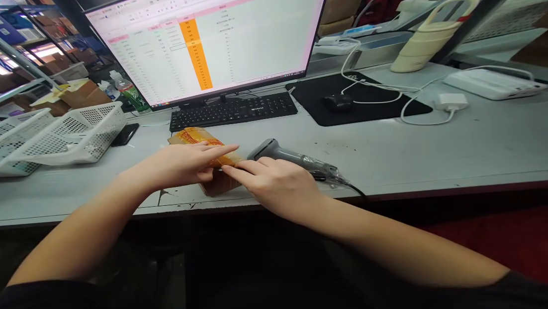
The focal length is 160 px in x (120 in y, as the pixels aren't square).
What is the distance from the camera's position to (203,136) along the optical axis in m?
0.310

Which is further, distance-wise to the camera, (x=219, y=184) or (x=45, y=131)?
(x=45, y=131)

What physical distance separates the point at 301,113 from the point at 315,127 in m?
0.092

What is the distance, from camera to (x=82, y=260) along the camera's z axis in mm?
108

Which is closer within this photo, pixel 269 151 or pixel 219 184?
pixel 219 184

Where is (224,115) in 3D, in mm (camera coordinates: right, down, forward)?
(-162, -182, 543)

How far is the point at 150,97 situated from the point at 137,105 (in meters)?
0.268

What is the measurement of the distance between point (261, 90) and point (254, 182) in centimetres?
64.3

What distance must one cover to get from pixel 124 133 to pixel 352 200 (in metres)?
0.804

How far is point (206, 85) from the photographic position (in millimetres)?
485

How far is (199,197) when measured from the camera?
0.328 m

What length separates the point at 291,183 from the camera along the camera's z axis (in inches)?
8.36

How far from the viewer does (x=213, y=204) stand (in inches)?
12.76

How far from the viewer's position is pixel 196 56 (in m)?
0.403

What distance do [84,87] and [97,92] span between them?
0.062 metres

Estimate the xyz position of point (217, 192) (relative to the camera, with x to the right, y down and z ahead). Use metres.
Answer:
(-0.113, 0.109, 0.321)

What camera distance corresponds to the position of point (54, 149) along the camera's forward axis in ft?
1.184

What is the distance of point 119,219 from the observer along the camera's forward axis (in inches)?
5.49

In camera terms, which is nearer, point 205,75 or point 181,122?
point 205,75

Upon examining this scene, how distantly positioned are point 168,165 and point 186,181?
0.043 meters

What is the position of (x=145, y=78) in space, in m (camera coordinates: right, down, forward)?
(-0.368, -0.313, 0.380)
